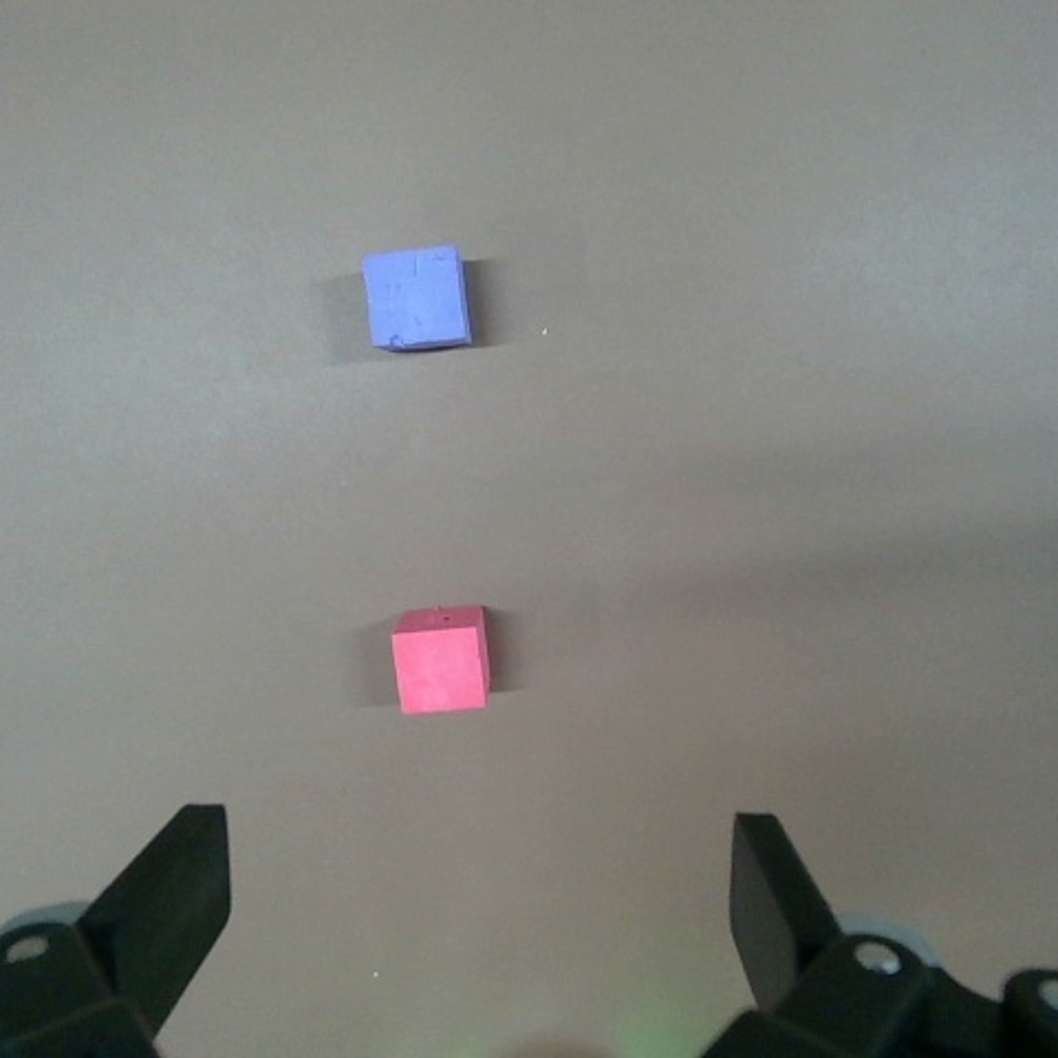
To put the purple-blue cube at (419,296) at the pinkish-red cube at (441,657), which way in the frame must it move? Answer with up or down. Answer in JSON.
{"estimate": "down"}
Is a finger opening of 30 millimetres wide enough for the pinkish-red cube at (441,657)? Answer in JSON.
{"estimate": false}
